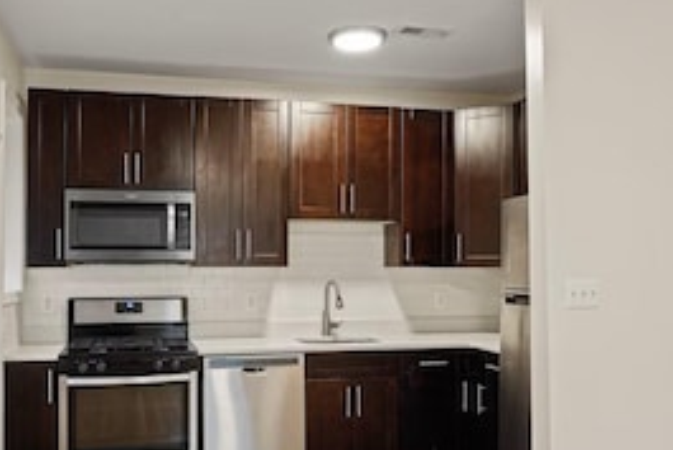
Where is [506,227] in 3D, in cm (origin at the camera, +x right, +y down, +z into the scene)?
(85, 3, 366)

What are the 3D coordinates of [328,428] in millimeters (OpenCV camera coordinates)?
(-67, 1253, 4113)

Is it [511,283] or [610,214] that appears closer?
[610,214]

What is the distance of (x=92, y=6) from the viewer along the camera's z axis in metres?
3.26

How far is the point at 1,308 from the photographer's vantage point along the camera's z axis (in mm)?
3418

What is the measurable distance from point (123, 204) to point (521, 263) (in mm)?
2325

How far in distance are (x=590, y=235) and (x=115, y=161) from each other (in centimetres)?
270

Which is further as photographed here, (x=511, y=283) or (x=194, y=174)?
(x=194, y=174)

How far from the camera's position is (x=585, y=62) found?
301 cm

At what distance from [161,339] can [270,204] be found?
43.9 inches

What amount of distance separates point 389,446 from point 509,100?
2.59m

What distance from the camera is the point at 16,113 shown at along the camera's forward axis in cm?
382

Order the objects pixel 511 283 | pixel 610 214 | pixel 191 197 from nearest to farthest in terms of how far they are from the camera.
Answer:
pixel 610 214 < pixel 511 283 < pixel 191 197

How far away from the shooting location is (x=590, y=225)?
2.97 meters

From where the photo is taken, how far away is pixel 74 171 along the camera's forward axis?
13.3ft

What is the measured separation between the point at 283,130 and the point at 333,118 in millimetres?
358

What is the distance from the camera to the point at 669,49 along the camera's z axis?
124 inches

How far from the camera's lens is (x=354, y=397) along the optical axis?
4.18 m

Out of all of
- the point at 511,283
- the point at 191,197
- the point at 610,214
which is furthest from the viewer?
the point at 191,197

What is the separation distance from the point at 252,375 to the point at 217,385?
218mm

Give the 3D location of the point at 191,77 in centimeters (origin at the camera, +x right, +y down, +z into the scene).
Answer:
(-97, -95, 451)

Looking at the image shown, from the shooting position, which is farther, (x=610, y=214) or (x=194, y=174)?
(x=194, y=174)

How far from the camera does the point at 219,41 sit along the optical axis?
384 cm
